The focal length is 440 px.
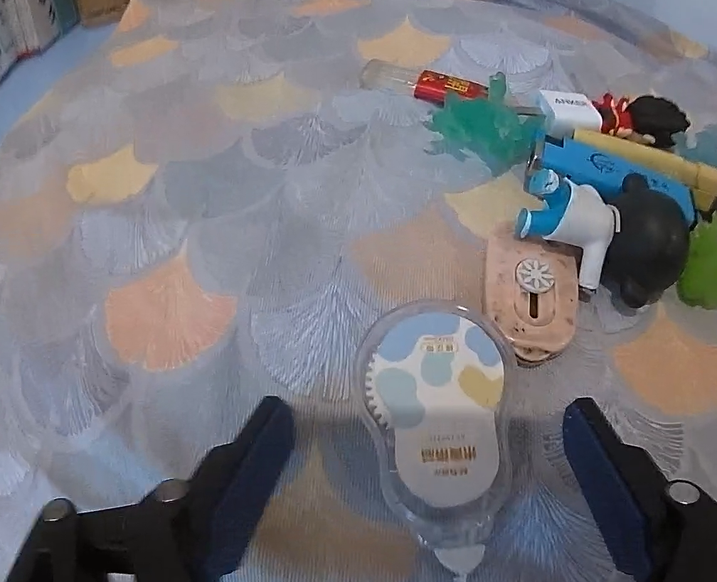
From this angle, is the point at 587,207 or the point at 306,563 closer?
the point at 306,563

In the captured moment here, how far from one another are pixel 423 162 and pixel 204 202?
0.314ft

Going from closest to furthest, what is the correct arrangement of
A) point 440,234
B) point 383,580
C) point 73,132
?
point 383,580 < point 440,234 < point 73,132

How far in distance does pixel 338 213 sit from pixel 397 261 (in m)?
0.032

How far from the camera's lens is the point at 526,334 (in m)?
0.132

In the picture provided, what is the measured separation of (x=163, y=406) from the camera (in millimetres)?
125

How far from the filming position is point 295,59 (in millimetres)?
237

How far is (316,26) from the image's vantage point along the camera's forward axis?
0.849ft

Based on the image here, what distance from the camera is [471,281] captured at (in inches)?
5.97

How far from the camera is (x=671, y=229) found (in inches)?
5.01

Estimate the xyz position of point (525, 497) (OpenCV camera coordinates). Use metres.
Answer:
(0.046, 0.060, 0.110)

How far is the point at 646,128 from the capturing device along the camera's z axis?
18.9 centimetres

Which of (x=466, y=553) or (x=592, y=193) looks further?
(x=592, y=193)

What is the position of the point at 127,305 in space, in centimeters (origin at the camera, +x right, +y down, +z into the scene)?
(-8.5, 0.5, 14.5)

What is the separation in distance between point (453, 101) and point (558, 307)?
110 millimetres

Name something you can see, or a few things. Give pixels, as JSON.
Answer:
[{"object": "clear correction-tape dispenser", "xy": [433, 403]}]

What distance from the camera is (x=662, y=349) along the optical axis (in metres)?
0.135

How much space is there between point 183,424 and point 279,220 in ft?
0.274
